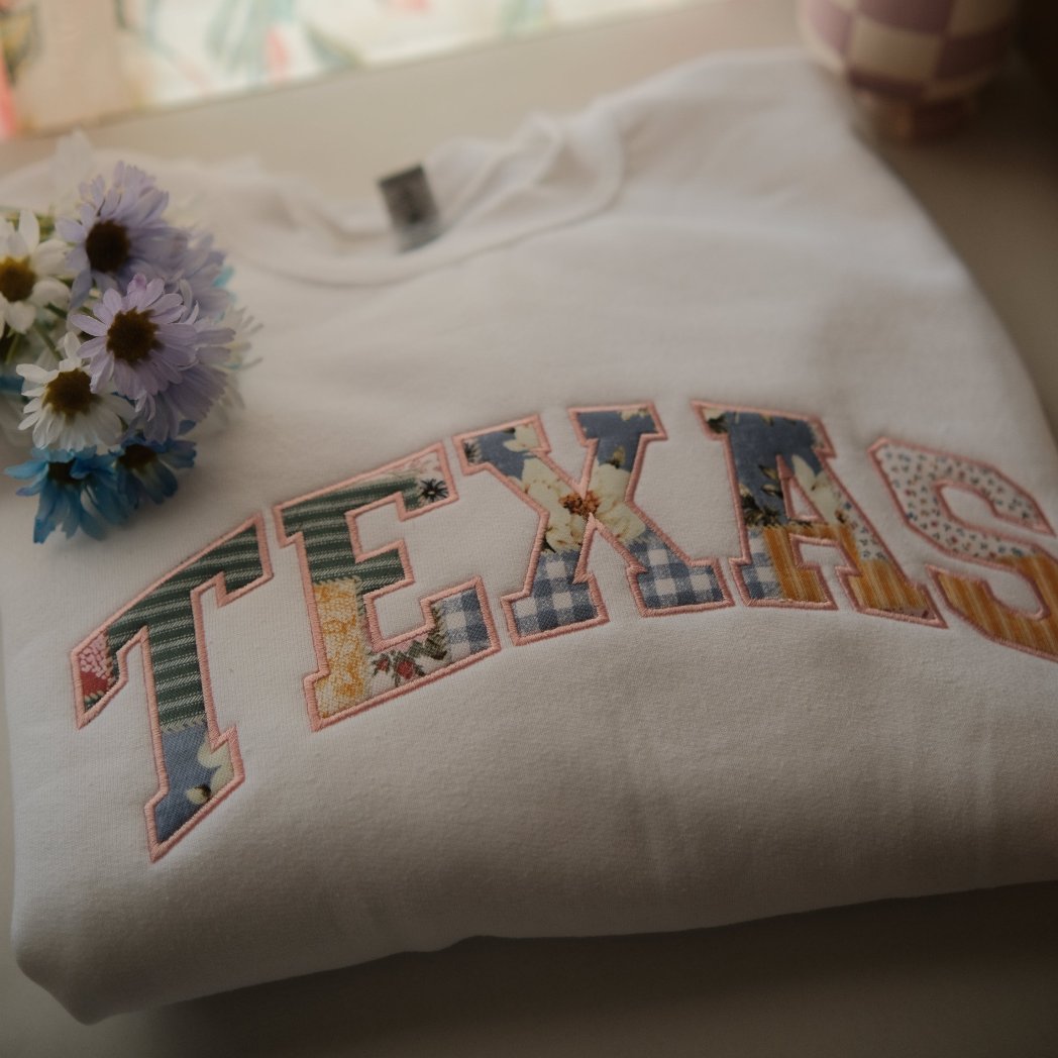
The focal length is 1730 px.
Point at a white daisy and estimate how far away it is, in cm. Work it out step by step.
Position in the image: (70, 406)
Opposite edges: (19, 364), (114, 444)
Apparent size = sqrt((114 - 19)^2 + (444 - 364)^2) = 124 px
True size: about 3.7 cm
Distance = focal length * true size / apparent size = 1730 * 3.7 / 124 = 51.6 cm
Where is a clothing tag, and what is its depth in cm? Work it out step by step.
Position in the image: (411, 207)
Opposite edges: (401, 172), (421, 245)
Apparent size = sqrt((421 - 401)^2 + (245 - 172)^2) = 76 px
True size: about 2.9 cm
Distance = focal length * true size / apparent size = 1730 * 2.9 / 76 = 66.0 cm
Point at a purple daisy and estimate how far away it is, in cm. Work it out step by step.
Position in the image: (119, 233)
Opposite edges: (71, 304), (155, 184)
Apparent size = sqrt((155 - 71)^2 + (304 - 184)^2) = 146 px
True size: about 4.6 cm
Distance = focal length * true size / apparent size = 1730 * 4.6 / 146 = 54.5 cm
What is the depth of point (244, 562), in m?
0.551
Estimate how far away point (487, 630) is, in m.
0.532
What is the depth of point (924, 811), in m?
0.505
